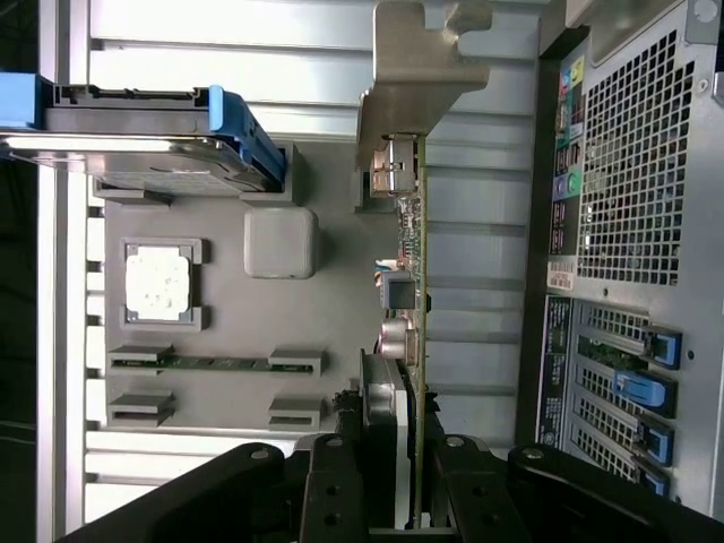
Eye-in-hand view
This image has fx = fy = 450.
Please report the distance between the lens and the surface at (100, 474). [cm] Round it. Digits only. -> 34
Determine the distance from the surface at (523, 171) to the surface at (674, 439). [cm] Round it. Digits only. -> 20
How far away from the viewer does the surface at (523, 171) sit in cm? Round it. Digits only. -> 32
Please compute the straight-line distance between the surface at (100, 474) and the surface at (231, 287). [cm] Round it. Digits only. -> 18
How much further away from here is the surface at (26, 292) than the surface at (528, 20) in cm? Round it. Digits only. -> 84
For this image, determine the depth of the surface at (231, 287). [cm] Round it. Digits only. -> 32
